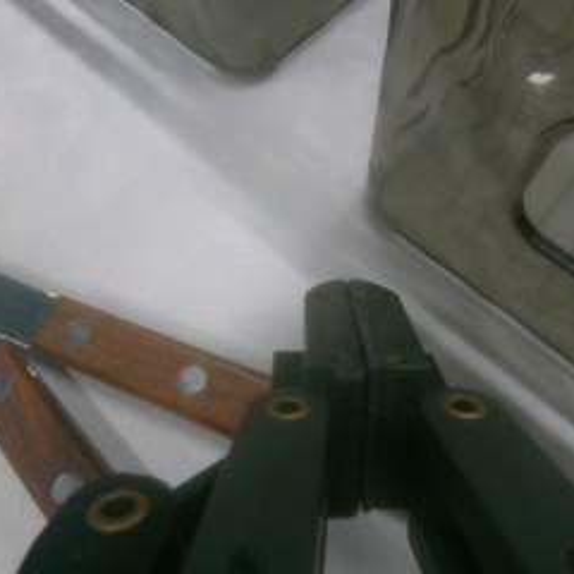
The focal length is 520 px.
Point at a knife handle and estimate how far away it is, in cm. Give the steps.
Pixel: (175, 376)
Edge pixels: (138, 395), (163, 335)
Size in the image = √((163 − 138)² + (395 − 335)²) = 65 px
True size ≈ 1.3 cm
Distance = focal length × true size ÷ size in the image = 520 × 1.3 ÷ 65 = 10.4 cm
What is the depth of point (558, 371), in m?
0.117
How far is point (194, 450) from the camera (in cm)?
11.2
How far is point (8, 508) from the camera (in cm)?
10.8
